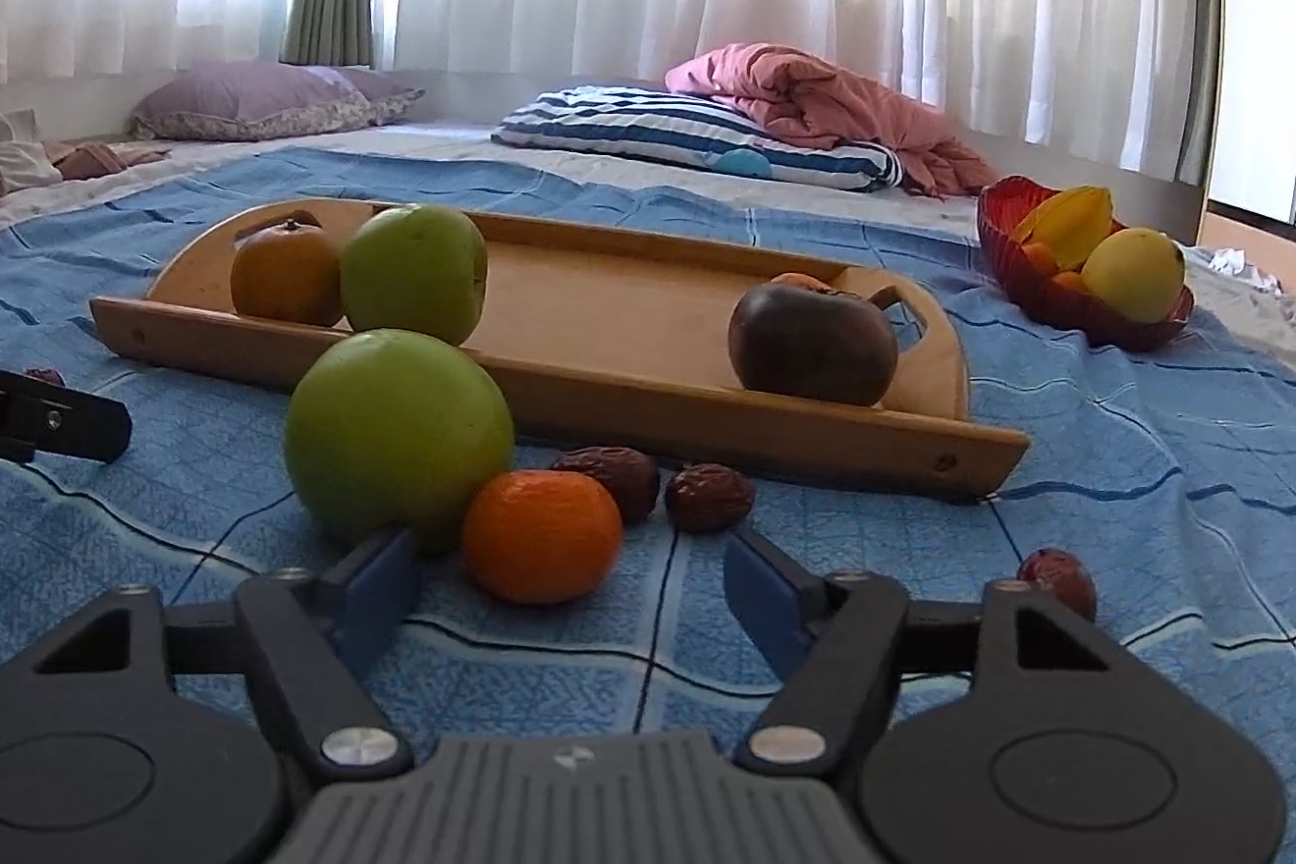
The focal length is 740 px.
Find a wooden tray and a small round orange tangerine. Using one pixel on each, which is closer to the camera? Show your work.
Wooden tray: at (930, 422), depth ≈ 22.5 cm
Small round orange tangerine: at (542, 537), depth ≈ 15.7 cm
Depths: 15.7 < 22.5
Closer: small round orange tangerine
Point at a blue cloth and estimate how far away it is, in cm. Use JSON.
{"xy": [1175, 520], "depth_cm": 19.3}
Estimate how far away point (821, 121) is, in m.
1.136
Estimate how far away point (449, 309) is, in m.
0.262
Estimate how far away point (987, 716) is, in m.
0.055
